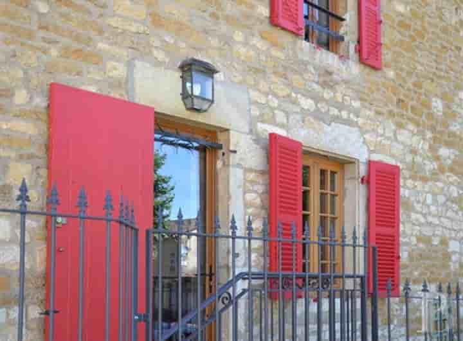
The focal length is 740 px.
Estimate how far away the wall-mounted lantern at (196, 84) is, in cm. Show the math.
Edges: (199, 59), (199, 112)
Physical span: about 38.7 cm
Span in the image = 112 - 59 = 53 px
Depth = focal length * physical span / span in the image = 740 * 38.7 / 53 = 540.3 cm
